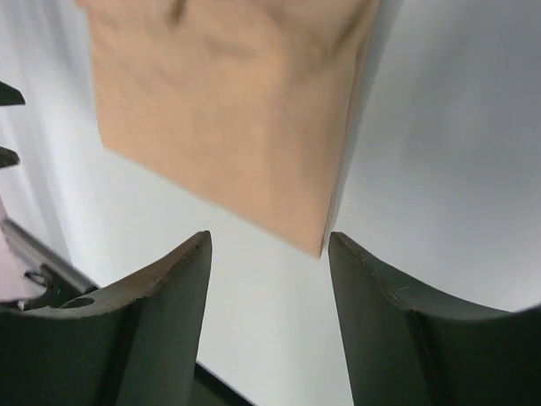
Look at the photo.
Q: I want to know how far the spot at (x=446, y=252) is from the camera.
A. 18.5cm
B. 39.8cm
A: A
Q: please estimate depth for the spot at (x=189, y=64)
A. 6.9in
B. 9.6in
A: B
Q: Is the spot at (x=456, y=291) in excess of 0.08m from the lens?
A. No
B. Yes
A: B
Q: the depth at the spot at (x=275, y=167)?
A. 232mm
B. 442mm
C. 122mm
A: A
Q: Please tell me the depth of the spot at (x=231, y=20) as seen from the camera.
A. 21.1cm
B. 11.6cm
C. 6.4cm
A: A
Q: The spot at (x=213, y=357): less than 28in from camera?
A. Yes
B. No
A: A
